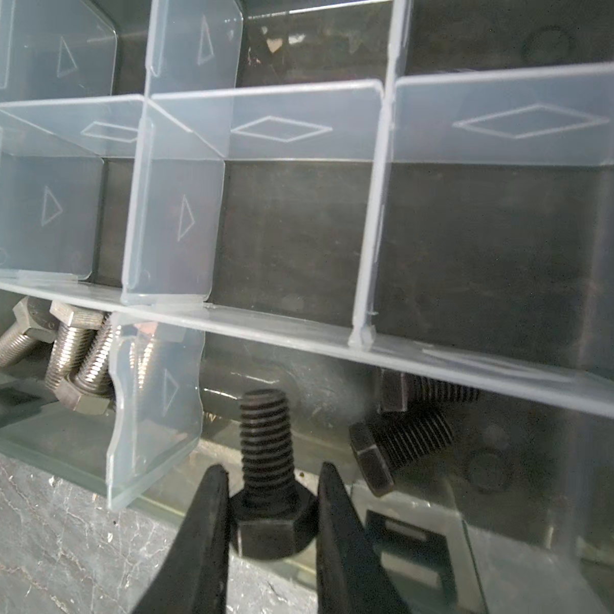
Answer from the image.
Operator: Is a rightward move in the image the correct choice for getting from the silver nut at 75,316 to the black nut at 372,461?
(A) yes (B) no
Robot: A
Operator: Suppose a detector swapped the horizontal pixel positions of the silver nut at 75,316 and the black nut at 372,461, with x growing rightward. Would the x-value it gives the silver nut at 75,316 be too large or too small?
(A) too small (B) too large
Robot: B
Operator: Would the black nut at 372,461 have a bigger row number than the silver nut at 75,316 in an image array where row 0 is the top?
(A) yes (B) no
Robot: A
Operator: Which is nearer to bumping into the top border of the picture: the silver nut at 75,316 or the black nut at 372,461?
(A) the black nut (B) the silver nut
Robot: B
